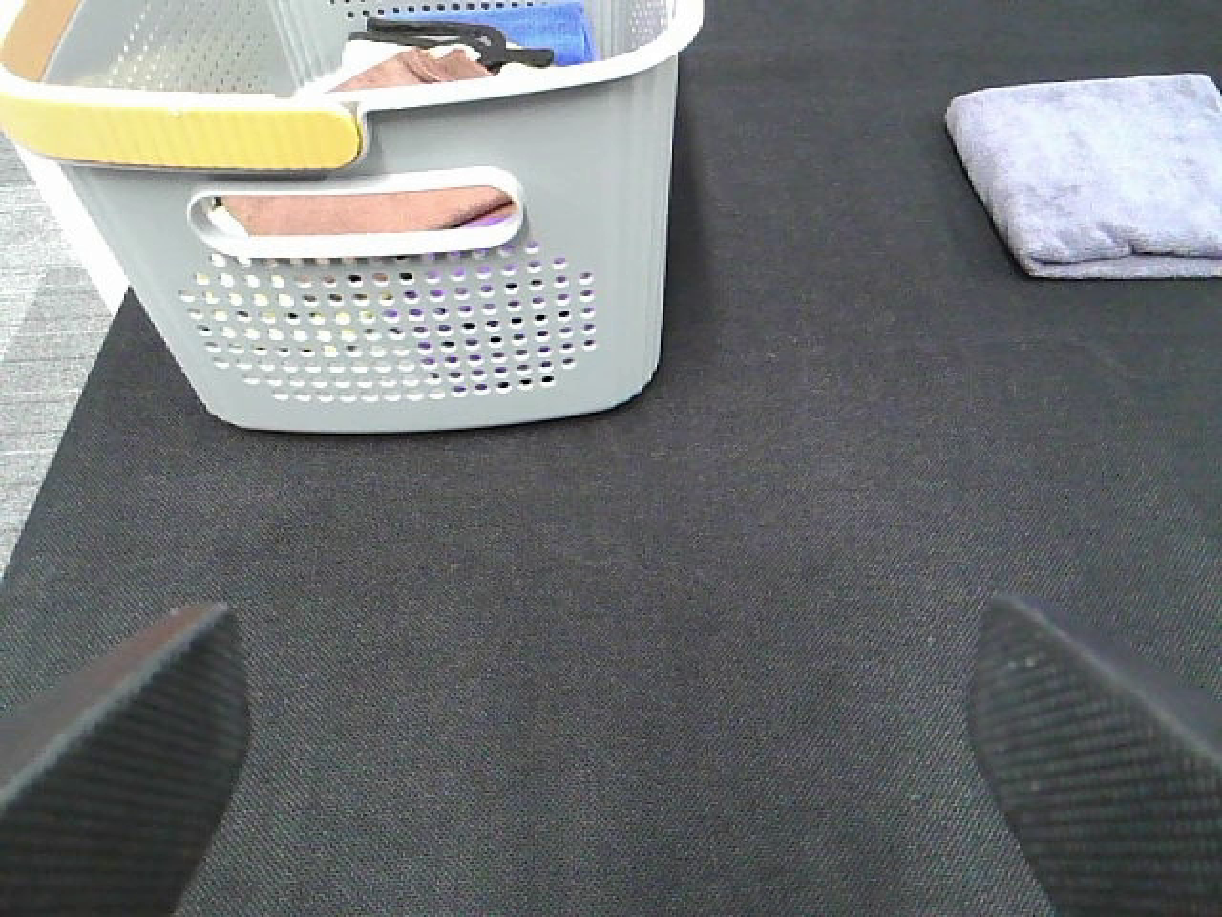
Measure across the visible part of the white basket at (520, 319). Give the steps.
Actual span ≈ 20.9 cm
Edge pixels: (92, 215), (665, 215)
Span in pixels = 665 - 92 = 573 px
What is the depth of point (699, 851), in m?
0.33
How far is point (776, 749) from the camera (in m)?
0.35
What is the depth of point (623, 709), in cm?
36.1
